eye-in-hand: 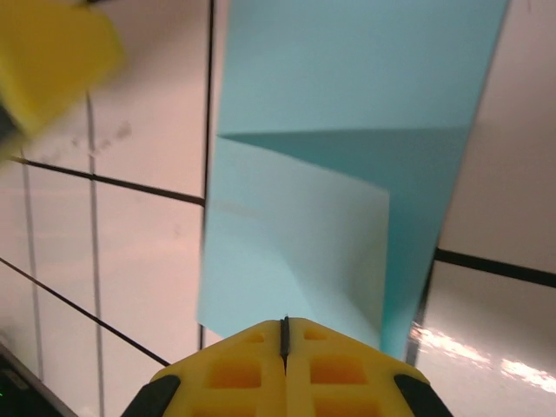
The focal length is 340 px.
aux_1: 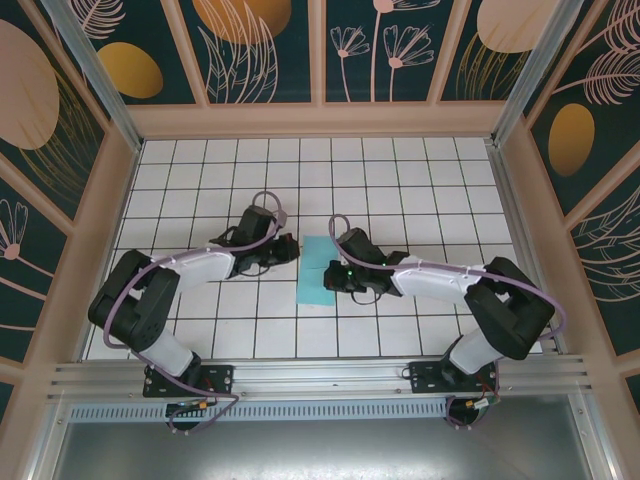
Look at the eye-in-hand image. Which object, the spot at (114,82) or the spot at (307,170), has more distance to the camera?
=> The spot at (114,82)
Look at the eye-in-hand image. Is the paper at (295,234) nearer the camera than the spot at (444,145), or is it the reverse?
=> The spot at (444,145)
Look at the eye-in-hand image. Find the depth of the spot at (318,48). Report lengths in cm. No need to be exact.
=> Around 12 cm
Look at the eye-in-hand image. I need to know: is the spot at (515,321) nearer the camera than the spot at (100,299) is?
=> Yes
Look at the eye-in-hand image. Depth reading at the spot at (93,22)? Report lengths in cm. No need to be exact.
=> Around 10 cm
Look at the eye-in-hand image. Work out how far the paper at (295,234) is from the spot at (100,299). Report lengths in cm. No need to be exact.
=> Around 17 cm
